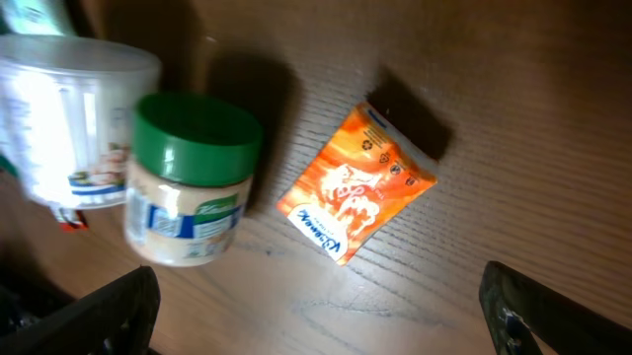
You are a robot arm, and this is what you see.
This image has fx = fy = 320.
<question>From the wrist camera's view, if the gripper slides right, is it moving away from or toward the green-lidded jar?</question>
<answer>away from</answer>
<question>Suppose a hand presses on the camera-view right side of the green-lidded jar and shoves it sideways; will the green-lidded jar go toward the gripper or away from the gripper?</question>
<answer>away from the gripper</answer>
